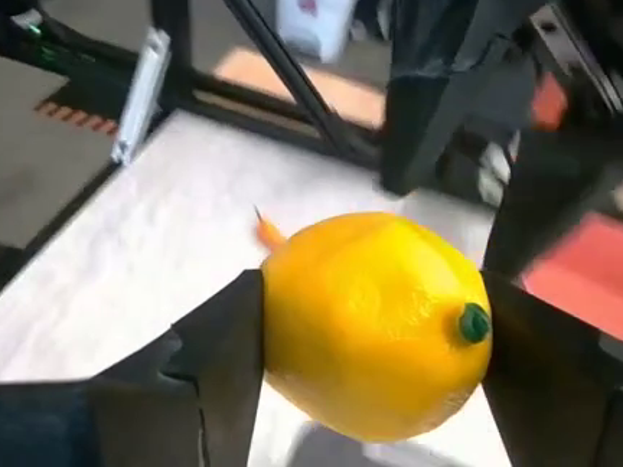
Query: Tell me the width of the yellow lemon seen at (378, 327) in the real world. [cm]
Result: 4.3 cm
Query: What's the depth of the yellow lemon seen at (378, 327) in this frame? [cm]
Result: 8.3 cm
